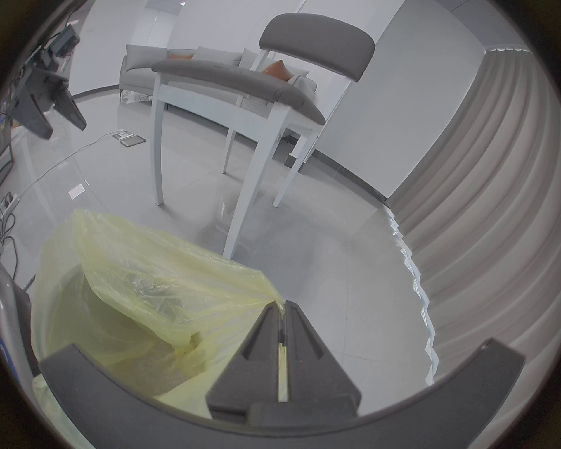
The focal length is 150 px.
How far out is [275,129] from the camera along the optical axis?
0.665 ft

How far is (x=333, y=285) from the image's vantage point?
21.68 inches

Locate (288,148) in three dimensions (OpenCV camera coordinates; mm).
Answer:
(86, -833, 1542)

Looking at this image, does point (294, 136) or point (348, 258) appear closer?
point (348, 258)

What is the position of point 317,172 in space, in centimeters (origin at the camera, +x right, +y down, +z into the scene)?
(35.0, -50.3, 137.3)

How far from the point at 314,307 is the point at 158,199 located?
653 millimetres

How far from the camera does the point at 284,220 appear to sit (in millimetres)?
693

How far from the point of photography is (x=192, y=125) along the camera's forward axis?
1040mm

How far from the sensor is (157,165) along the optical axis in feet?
1.204

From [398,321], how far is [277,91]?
3.121ft

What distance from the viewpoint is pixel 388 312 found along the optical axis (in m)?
0.558

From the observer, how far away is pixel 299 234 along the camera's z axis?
2.194 feet

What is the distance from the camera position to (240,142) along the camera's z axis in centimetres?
112.9

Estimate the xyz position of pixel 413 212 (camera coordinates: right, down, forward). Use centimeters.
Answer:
(133.0, -12.4, 121.6)

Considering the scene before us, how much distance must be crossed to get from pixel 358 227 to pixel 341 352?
79.8 centimetres

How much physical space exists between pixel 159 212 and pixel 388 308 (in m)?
1.052

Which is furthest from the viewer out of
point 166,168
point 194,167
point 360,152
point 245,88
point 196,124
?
point 360,152

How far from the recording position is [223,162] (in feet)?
2.337

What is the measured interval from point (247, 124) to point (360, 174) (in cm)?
180.6

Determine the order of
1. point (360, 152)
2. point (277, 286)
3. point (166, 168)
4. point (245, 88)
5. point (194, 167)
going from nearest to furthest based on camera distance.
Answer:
point (245, 88) → point (277, 286) → point (166, 168) → point (194, 167) → point (360, 152)

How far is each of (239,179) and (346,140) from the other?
1.384 meters

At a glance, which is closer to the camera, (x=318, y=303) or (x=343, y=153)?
(x=318, y=303)
